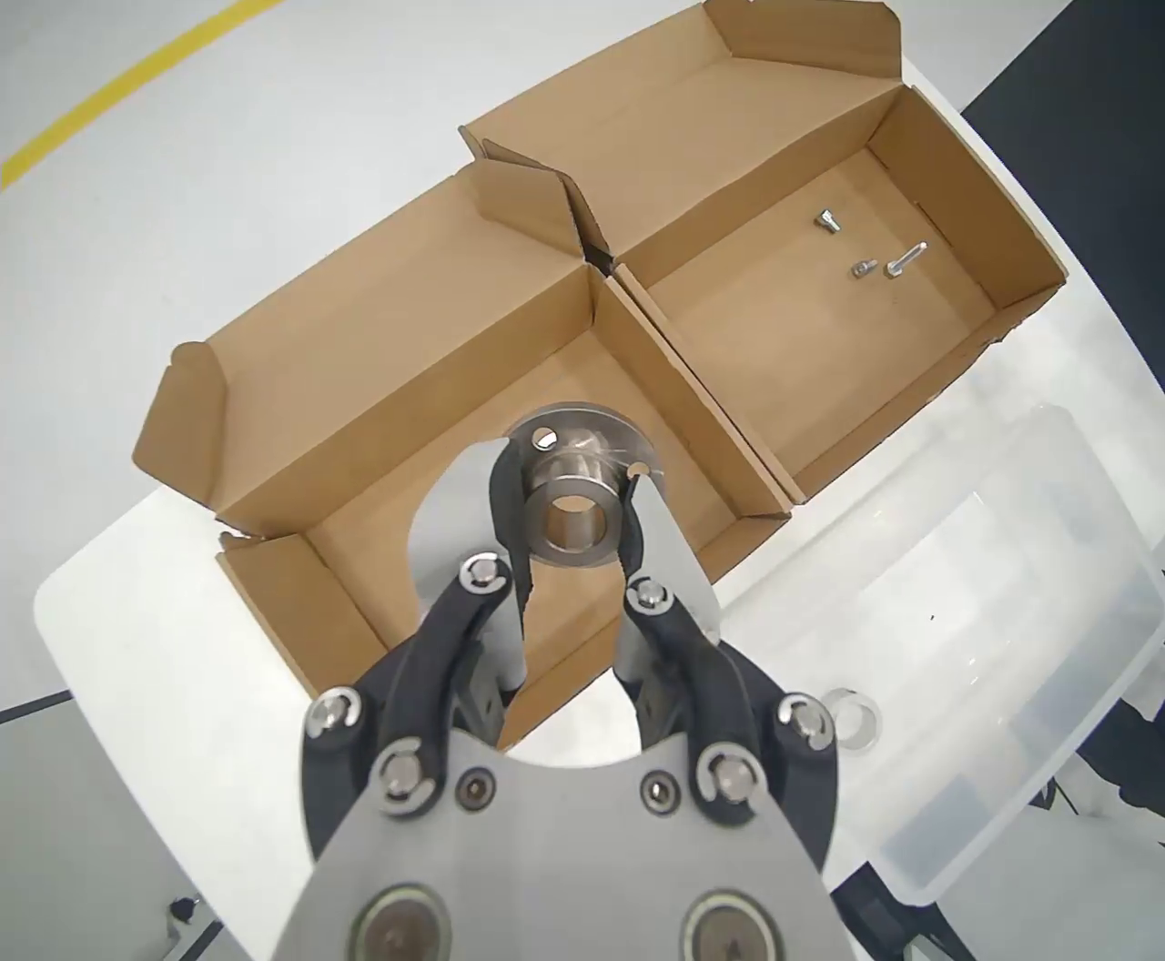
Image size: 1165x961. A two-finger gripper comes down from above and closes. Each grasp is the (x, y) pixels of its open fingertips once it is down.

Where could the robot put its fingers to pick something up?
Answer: [[890, 283], [902, 248]]

